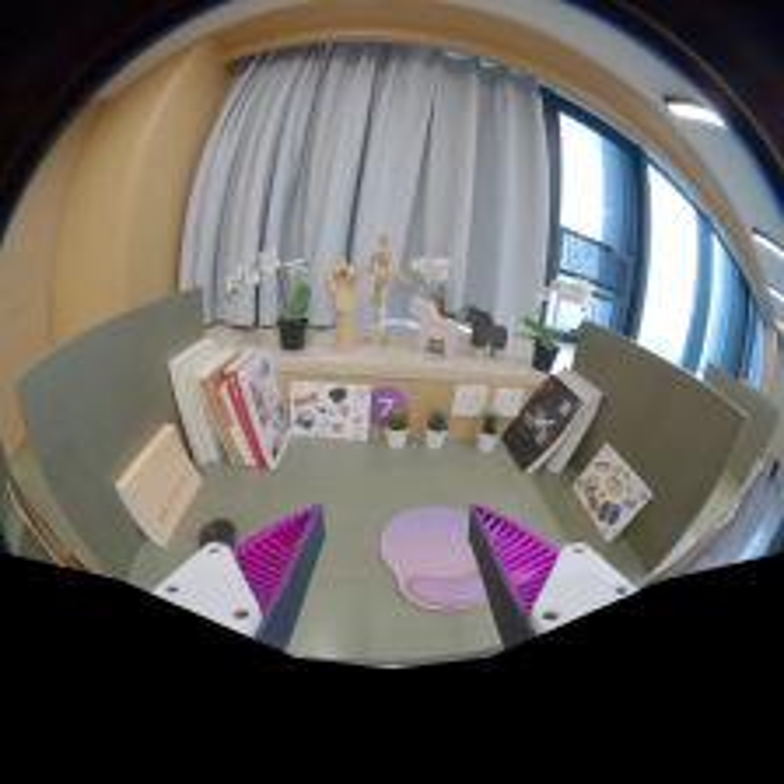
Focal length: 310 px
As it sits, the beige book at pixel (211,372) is 23.8 cm tall.
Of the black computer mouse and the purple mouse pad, the black computer mouse is taller.
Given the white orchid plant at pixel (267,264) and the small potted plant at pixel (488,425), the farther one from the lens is the small potted plant.
